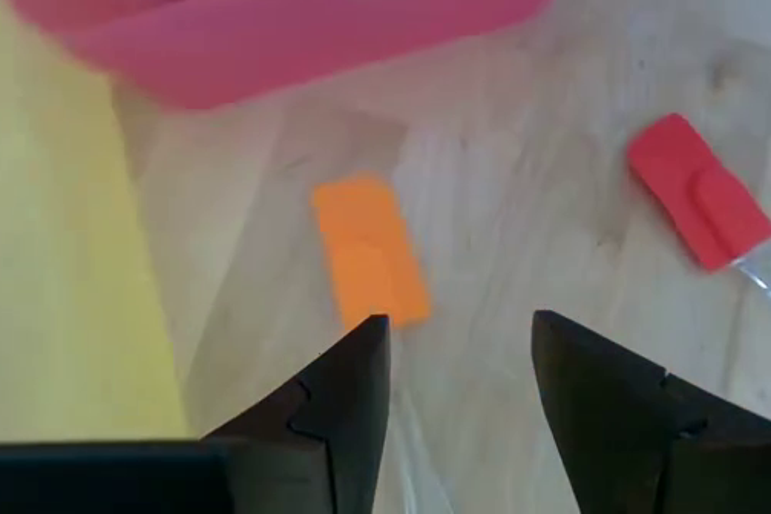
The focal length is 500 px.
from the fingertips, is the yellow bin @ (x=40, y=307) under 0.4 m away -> yep
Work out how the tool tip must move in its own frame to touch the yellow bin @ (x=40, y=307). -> left: 0.148 m / down: 0.030 m / forward: 0.067 m
